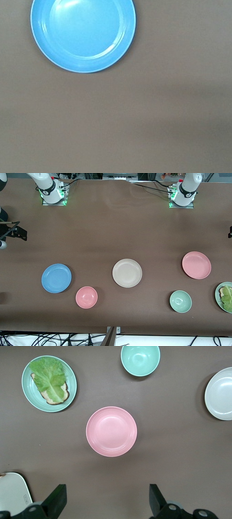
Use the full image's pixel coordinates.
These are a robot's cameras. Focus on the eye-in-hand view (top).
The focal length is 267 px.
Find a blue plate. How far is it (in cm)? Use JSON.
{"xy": [84, 18], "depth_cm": 52.3}
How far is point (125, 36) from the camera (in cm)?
52.5
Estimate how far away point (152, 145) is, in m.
0.591
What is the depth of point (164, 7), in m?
0.526
